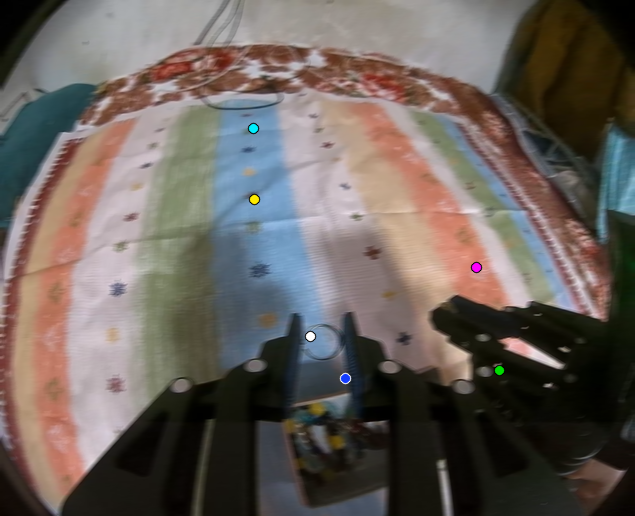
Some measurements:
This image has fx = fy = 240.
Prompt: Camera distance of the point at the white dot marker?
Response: 24.7 centimetres

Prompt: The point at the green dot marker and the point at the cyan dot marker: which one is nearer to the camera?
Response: the point at the green dot marker

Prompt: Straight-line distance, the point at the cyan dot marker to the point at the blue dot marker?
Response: 44.6 centimetres

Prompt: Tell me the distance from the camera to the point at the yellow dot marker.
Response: 32.1 centimetres

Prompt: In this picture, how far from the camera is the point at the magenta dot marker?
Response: 34.2 centimetres

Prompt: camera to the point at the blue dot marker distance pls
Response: 23.1 centimetres

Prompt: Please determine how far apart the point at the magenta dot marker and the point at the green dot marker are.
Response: 30.5 centimetres

